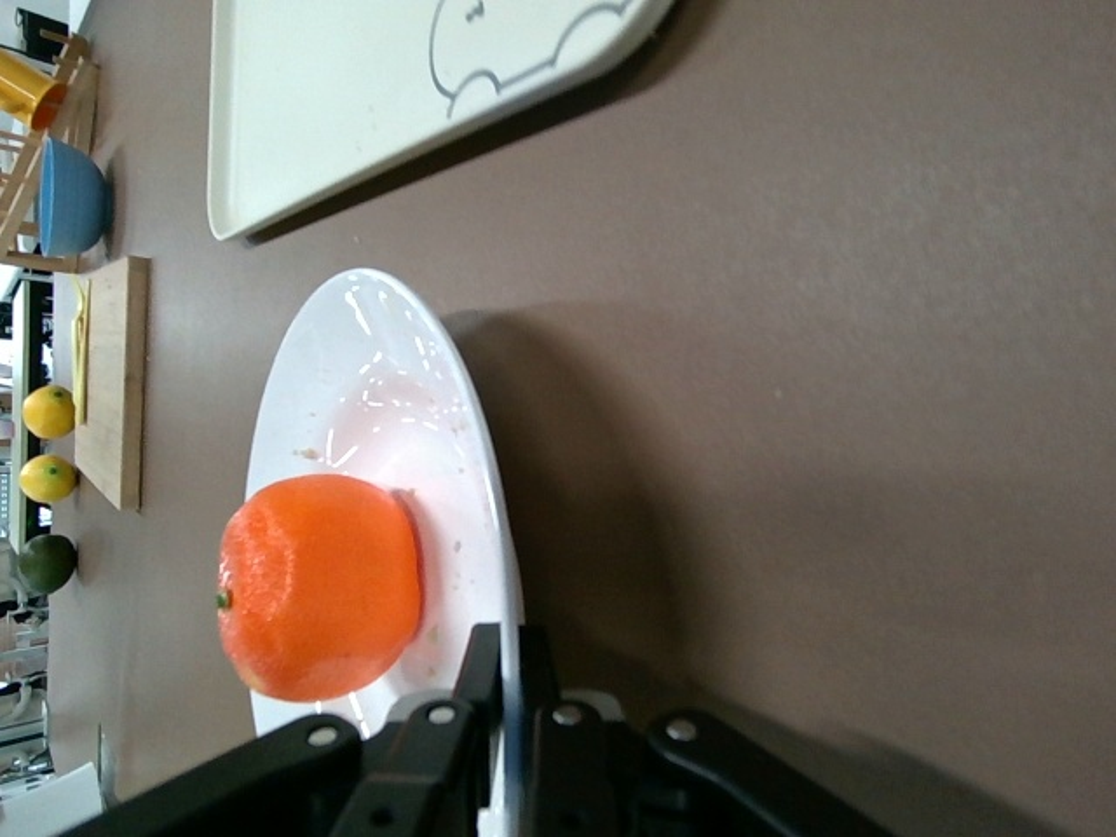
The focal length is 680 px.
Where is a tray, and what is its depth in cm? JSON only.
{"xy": [333, 98], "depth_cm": 30.9}
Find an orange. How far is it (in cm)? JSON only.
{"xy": [319, 586], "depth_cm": 20.1}
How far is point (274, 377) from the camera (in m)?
0.26
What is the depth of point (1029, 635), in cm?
11.0
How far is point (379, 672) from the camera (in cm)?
22.2
